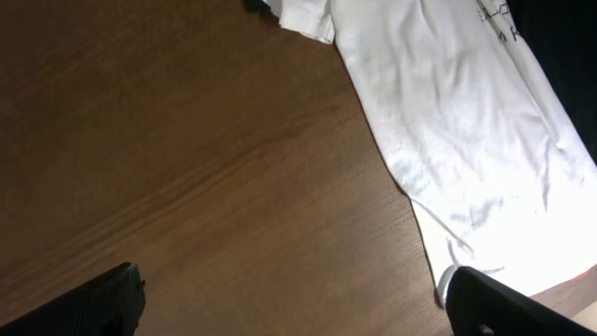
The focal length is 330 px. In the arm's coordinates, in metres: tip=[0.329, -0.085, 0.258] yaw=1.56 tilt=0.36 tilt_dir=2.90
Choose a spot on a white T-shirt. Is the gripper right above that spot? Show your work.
White T-shirt: pixel (451, 111)
Spot straight below the gripper: (274, 174)
Offset right in the picture ≈ 0.193 m
Offset up in the picture ≈ 0.070 m
Picture right, in the arm's axes = (cos(yaw), sin(yaw)) = (cos(1.56), sin(1.56)) = (0.011, 1.000)
Picture up, in the arm's axes = (-sin(yaw), cos(yaw)) = (-1.000, 0.011)
Move = offset right × picture right + offset up × picture up = 0.193 × (0.011, 1.000) + 0.070 × (-1.000, 0.011) = (-0.068, 0.194) m
Target = tip + move = (0.329, -0.085) + (-0.068, 0.194) = (0.261, 0.109) m
Distance to move = √((-0.068)² + 0.194²) = 0.206 m
Lined up (within 0.02 m)? 0.206 ≥ 0.02, so no
